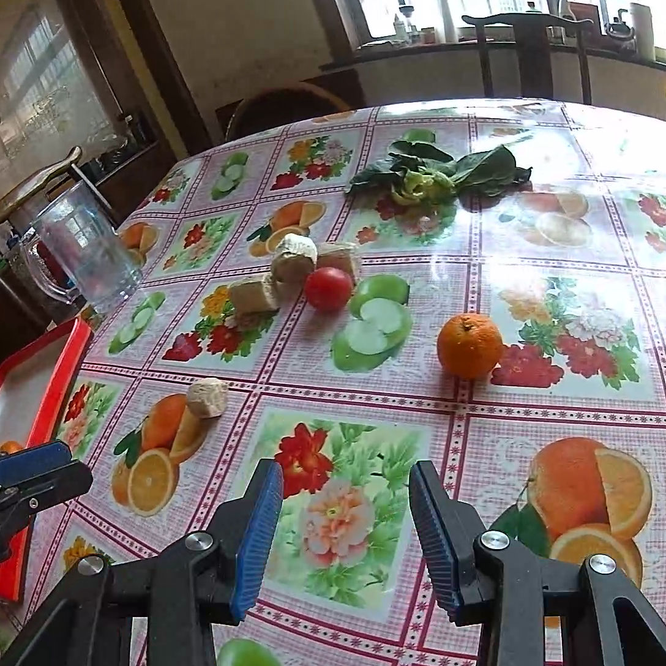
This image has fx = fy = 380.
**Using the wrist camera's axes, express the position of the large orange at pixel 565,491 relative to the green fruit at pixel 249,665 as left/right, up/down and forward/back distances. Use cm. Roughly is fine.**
14 centimeters to the right / 8 centimeters up / 1 centimeter forward.

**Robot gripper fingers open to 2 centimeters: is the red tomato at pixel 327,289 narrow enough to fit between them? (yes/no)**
No.

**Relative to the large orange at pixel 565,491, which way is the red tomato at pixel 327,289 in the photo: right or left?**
Left.

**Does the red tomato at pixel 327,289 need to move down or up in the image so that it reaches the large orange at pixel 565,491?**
Down.

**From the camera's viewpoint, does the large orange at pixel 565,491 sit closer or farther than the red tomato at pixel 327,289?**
Closer.

